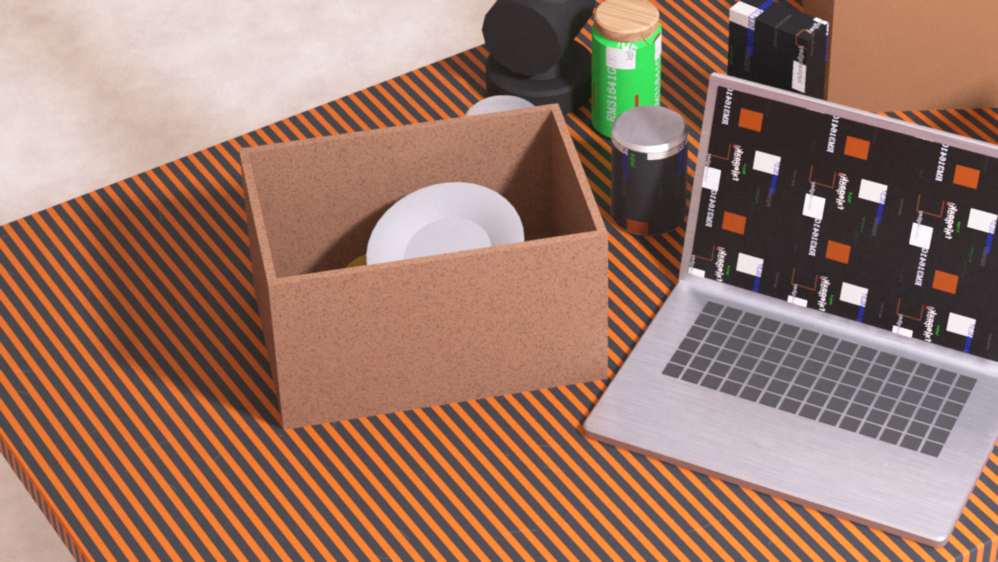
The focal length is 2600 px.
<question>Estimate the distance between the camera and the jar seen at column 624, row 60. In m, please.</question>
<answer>2.6</answer>
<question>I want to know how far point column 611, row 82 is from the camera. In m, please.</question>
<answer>2.6</answer>
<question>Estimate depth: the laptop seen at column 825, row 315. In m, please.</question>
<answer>2.4</answer>
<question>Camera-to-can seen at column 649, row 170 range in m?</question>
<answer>2.5</answer>
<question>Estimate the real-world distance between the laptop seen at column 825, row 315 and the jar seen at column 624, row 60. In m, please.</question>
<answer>0.4</answer>
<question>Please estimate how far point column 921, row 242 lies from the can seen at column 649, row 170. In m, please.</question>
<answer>0.3</answer>
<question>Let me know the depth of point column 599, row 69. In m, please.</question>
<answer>2.6</answer>
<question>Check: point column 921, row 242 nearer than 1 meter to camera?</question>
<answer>No.</answer>
